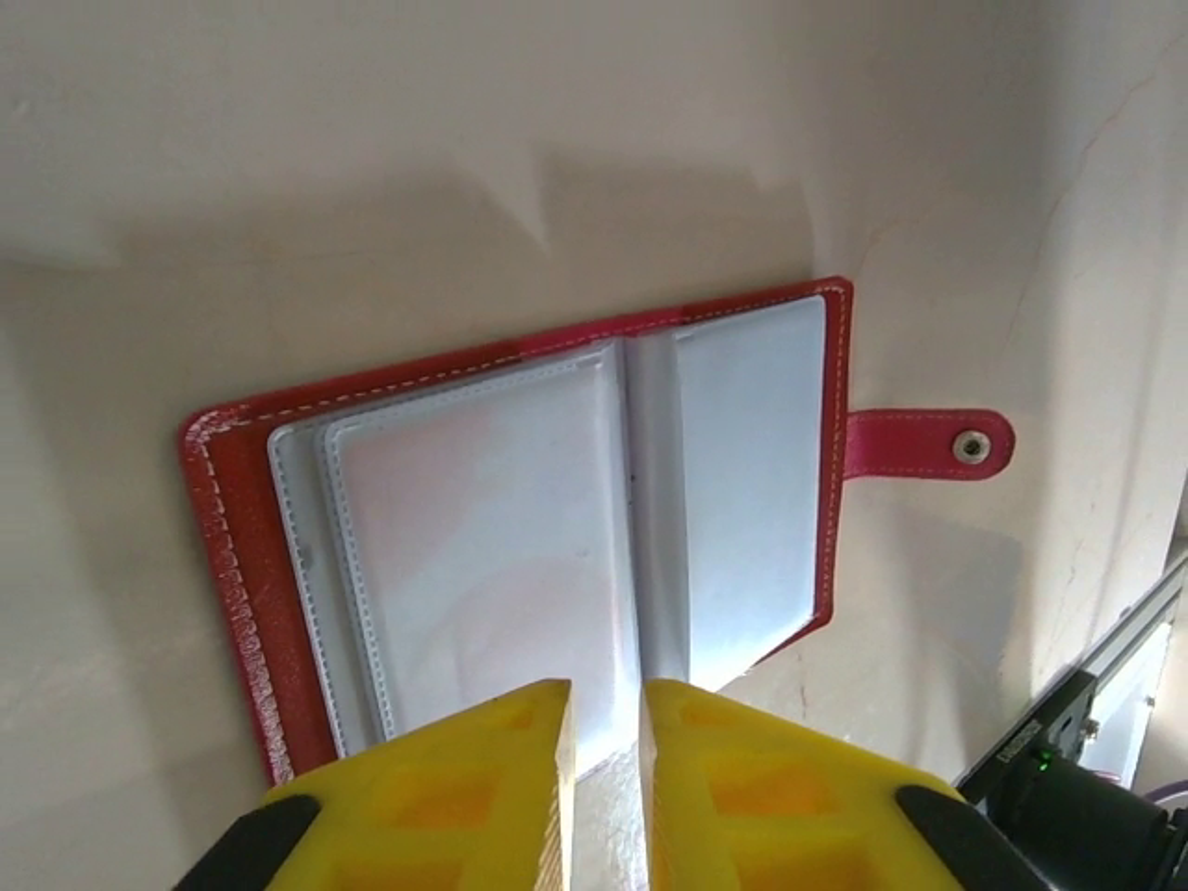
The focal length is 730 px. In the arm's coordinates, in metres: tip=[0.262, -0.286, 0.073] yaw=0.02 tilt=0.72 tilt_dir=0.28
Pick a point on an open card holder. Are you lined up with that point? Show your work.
Open card holder: pixel (483, 537)
Going straight down, the gripper lands at: (440, 595)
Gap right in the picture ≈ 0.008 m
Gap up in the picture ≈ 0.009 m
Picture right, in the arm's axes = (cos(yaw), sin(yaw)) = (cos(0.02), sin(0.02)) = (1.000, 0.020)
Picture up, in the arm's axes = (-sin(yaw), cos(yaw)) = (-0.020, 1.000)
Move = gap right × picture right + gap up × picture up = 0.008 × (1.000, 0.020) + 0.009 × (-0.020, 1.000) = (0.008, 0.009) m
Goal = tip + move = (0.262, -0.286) + (0.008, 0.009) = (0.270, -0.277) m
Length of the move = √(0.008² + 0.009²) = 0.012 m
Lined up (within 0.02 m)? 0.012 < 0.02, so yes
